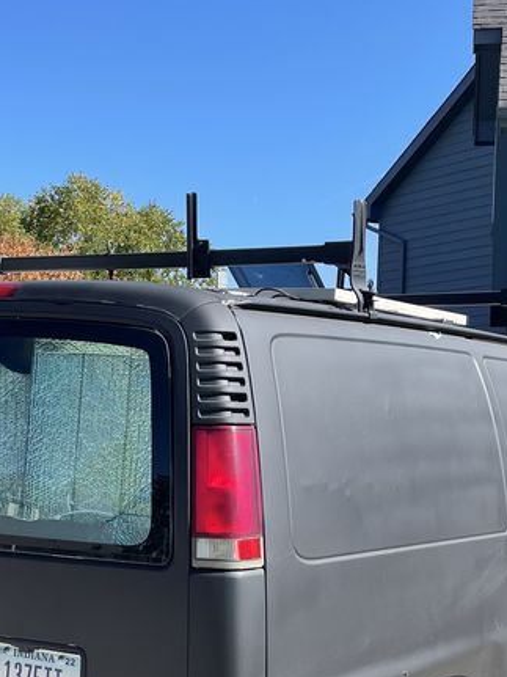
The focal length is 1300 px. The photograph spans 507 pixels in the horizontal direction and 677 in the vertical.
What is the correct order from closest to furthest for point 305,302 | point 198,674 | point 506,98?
point 198,674
point 305,302
point 506,98

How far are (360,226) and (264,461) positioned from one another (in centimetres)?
103

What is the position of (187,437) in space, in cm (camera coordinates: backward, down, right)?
(-316, 24, -16)

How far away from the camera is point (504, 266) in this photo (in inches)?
677

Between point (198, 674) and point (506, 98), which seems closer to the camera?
point (198, 674)

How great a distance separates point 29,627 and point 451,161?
19.5 meters

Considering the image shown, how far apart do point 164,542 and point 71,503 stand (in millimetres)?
314

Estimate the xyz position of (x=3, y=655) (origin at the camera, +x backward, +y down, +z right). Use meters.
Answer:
(-3.26, 0.81, -0.64)

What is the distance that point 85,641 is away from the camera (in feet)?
10.3

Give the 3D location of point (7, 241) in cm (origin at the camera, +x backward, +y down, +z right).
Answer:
(-2961, -212, -549)

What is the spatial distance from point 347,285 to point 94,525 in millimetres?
1353

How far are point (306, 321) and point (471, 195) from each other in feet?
59.7

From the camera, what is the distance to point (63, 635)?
10.4 feet

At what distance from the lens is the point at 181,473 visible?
3.13 meters

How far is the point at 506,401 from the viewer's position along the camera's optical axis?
4597 millimetres

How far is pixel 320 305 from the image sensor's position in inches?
148

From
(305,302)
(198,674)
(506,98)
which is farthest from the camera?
(506,98)

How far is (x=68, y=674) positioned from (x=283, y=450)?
776mm

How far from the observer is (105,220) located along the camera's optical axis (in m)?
38.0

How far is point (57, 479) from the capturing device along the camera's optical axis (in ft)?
10.9

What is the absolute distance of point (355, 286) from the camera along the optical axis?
3.96m
